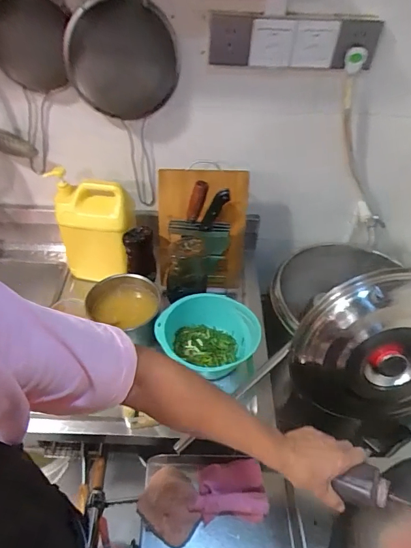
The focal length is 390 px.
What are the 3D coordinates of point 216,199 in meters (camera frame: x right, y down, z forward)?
(0.025, -0.165, 0.884)

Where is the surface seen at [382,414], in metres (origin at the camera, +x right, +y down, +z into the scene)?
(0.419, 0.335, 0.924)

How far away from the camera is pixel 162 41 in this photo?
88.6 cm

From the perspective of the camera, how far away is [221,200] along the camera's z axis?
87.9cm

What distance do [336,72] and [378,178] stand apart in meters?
0.326

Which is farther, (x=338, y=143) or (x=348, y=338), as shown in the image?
(x=338, y=143)

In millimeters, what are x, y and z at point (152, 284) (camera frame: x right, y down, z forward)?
(-135, 29, 979)

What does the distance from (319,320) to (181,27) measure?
27.40 inches

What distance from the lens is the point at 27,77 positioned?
0.922 m

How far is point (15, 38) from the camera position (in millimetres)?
869

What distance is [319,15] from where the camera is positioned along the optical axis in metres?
0.800

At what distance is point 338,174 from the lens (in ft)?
3.564

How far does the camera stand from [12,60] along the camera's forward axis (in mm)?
899

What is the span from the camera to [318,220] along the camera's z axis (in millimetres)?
1173

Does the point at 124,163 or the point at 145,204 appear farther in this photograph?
the point at 145,204

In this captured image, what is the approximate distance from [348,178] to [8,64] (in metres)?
0.894

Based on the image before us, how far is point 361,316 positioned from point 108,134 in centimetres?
75.0

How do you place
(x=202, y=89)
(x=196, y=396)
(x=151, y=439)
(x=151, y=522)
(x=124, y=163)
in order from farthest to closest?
(x=124, y=163) → (x=202, y=89) → (x=151, y=439) → (x=151, y=522) → (x=196, y=396)

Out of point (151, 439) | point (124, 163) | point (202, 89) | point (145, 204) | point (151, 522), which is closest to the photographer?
point (151, 522)

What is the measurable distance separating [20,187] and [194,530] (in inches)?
39.25

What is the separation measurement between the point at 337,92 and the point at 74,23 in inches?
23.30

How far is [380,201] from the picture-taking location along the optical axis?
3.597 ft

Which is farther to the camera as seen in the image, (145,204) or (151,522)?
(145,204)
